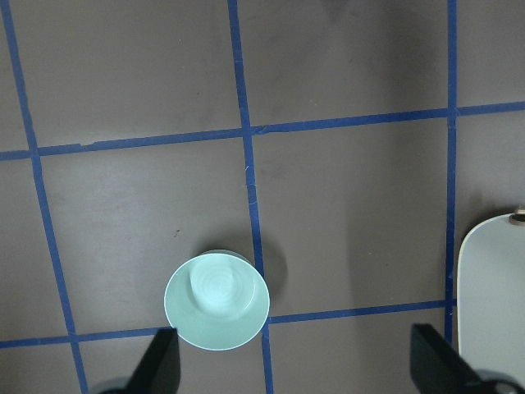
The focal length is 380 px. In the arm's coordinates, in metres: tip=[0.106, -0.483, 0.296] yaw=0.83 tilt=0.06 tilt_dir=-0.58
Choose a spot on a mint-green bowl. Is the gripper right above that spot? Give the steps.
Mint-green bowl: pixel (216, 295)
Where the gripper would land: (272, 209)
Offset right in the image ~ -0.072 m
Offset up in the image ~ -0.109 m
Image right, in the arm's axes = (cos(yaw), sin(yaw)) = (cos(0.83), sin(0.83)) = (0.675, 0.738)
Image up, in the arm's axes = (-sin(yaw), cos(yaw)) = (-0.738, 0.675)
Move = offset right * image right + offset up * image up = -0.072 * (0.675, 0.738) + (-0.109) * (-0.738, 0.675) = (0.032, -0.127) m
Target = tip + move = (0.106, -0.483) + (0.032, -0.127) = (0.138, -0.610) m
Distance to move = sqrt(0.032**2 + (-0.127)**2) = 0.131 m
Lined up (within 0.02 m)? 0.131 >= 0.02, so no
